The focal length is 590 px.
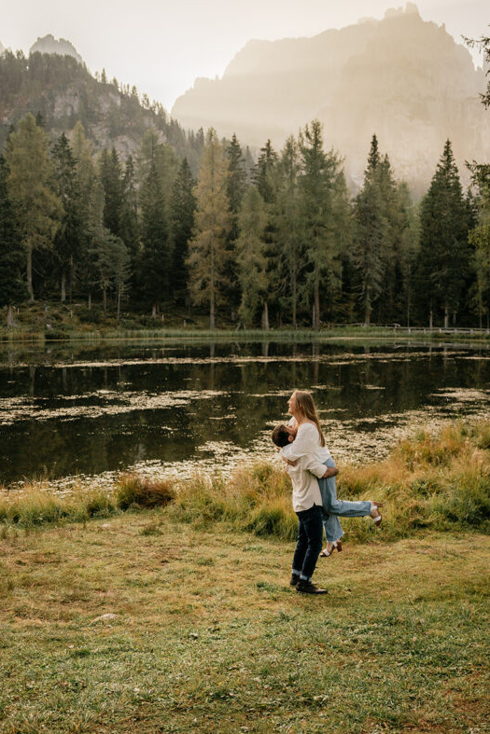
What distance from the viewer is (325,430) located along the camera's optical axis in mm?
19016

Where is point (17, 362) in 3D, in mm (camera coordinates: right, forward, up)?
(-15485, 40242, 307)

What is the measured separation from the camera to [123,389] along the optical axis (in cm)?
2870

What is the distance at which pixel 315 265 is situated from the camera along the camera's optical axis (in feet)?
227

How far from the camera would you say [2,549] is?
29.1 ft

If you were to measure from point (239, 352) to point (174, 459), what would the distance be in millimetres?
34723

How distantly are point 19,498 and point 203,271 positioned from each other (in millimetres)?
59789

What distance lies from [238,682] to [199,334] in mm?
62335

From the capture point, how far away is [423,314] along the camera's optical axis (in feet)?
260

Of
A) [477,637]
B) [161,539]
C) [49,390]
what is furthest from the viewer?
[49,390]

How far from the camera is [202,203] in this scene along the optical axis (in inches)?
2701

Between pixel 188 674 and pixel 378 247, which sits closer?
pixel 188 674

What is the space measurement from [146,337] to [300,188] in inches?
961

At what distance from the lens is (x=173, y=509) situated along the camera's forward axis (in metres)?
11.2

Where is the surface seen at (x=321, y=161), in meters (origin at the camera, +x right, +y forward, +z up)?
(8.47, 66.48, 22.71)

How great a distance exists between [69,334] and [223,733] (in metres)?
59.5

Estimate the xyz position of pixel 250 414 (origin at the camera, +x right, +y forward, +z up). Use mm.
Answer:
(210, 22172, -1790)

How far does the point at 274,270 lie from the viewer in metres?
68.9

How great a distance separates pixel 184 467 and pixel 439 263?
63174mm

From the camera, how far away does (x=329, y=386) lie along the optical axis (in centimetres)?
2919

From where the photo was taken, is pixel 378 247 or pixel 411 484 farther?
pixel 378 247

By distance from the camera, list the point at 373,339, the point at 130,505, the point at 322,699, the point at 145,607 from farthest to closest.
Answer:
the point at 373,339, the point at 130,505, the point at 145,607, the point at 322,699

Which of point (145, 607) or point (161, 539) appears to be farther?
point (161, 539)
